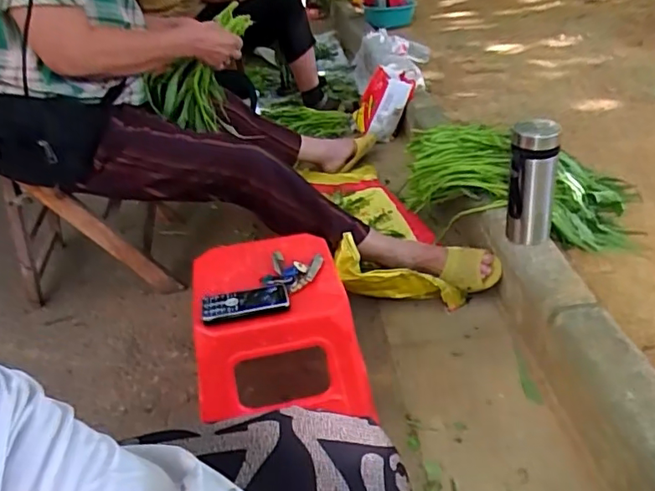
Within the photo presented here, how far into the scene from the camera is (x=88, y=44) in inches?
35.85

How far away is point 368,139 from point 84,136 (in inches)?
34.32

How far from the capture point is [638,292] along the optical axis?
1003 mm

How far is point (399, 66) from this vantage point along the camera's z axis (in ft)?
6.806

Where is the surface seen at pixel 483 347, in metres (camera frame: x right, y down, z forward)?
(0.289, 0.188, 1.013)

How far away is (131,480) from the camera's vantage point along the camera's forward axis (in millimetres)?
272

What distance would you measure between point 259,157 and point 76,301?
24.31 inches

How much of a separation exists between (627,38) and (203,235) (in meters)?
1.838

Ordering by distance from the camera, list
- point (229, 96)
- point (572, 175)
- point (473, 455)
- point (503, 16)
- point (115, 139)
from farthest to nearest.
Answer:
point (503, 16)
point (229, 96)
point (572, 175)
point (115, 139)
point (473, 455)

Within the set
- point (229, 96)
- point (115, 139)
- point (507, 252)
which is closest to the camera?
point (115, 139)

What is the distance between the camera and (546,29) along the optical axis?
2.550m

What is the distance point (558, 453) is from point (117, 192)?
2.844 feet

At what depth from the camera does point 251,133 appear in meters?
1.415

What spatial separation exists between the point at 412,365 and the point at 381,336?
8.0 cm

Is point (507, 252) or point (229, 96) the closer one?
point (507, 252)

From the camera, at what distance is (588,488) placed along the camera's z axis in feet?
2.511

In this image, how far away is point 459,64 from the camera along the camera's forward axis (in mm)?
2173

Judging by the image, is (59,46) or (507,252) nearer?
(59,46)

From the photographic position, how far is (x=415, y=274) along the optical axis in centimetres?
106.4

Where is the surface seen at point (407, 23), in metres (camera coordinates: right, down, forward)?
(0.384, -1.065, 2.634)

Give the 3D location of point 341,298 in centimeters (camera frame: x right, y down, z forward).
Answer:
(2.0, 7.7, 79.6)

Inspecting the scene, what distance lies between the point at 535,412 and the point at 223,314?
0.514 meters

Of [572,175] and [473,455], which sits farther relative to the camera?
[572,175]
